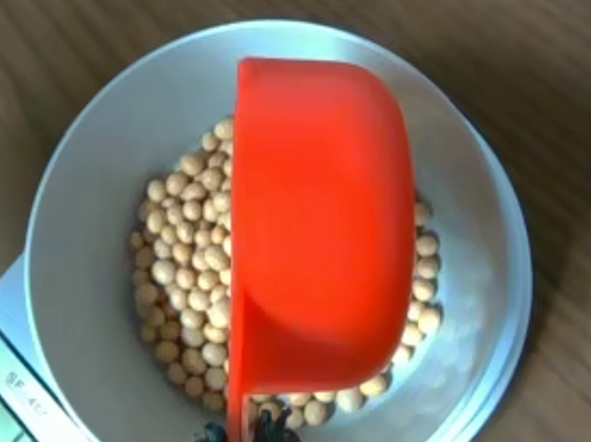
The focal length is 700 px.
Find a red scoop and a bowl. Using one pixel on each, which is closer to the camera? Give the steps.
Red scoop: pixel (322, 225), depth: about 9.2 cm
Bowl: pixel (83, 214), depth: about 19.8 cm
Compare the depths: 9.2 < 19.8
Answer: red scoop
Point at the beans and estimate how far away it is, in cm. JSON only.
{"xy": [190, 320], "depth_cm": 20.7}
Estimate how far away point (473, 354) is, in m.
0.161
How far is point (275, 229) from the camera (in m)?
0.092
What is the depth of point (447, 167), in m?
0.169
